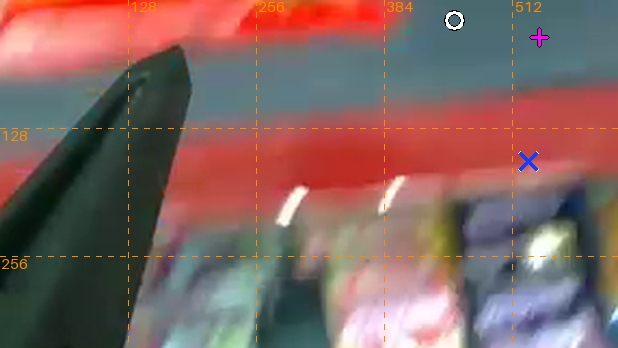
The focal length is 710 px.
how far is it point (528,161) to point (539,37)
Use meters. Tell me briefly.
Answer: 0.055 meters
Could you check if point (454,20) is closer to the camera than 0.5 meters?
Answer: yes
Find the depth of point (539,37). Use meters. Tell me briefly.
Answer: The depth is 0.299 meters.
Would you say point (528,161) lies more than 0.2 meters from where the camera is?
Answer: yes
